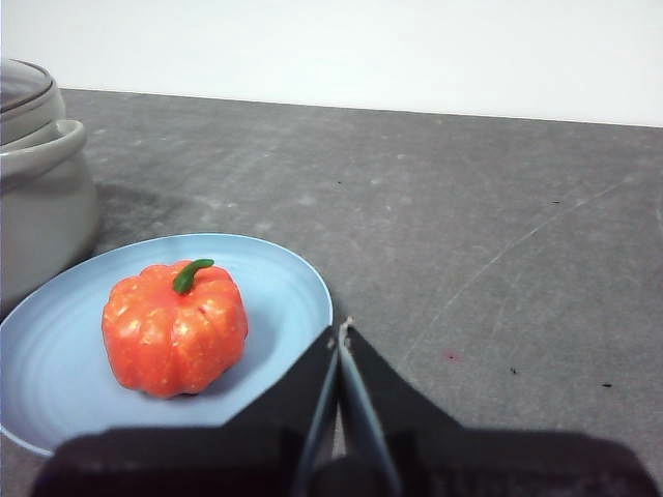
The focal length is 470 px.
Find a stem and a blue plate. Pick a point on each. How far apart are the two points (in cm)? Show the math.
Stem: at (182, 284), depth ≈ 25.6 cm
Blue plate: at (63, 393), depth ≈ 26.6 cm
Offset across the image ≈ 9.5 cm
Depth offset = 26.6 − 25.6 = 1.0 cm
Straight-line distance = √(offset across the image² + depth offset²) = √(9.5² + 1.0²) = 9.6 cm
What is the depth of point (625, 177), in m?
0.52
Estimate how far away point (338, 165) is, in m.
0.56
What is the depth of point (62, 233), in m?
0.32
